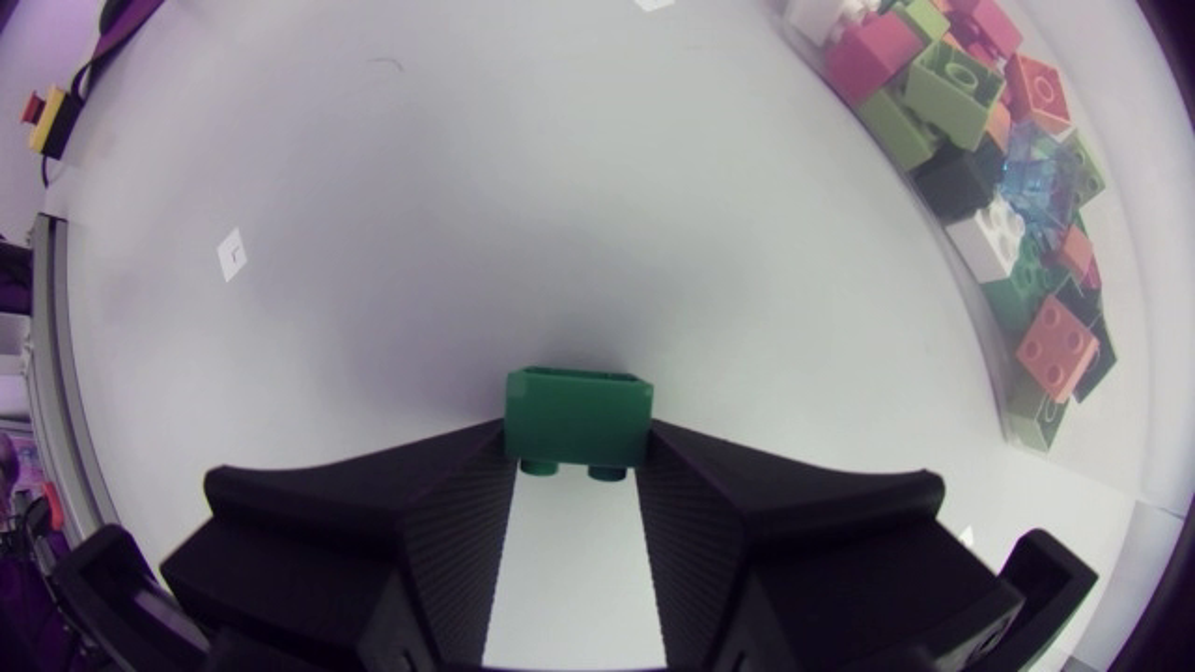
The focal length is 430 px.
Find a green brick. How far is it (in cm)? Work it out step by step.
Pixel: (579, 411)
Endpoints: (574, 461), (581, 372)
Span in the image = √((581 − 574)² + (461 − 372)²) = 89 px
Actual span ≈ 1.9 cm
Distance = focal length × actual span ÷ span in the image = 430 × 1.9 ÷ 89 = 9.2 cm
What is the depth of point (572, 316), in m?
0.12
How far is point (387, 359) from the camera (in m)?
0.12
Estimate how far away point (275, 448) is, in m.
0.12
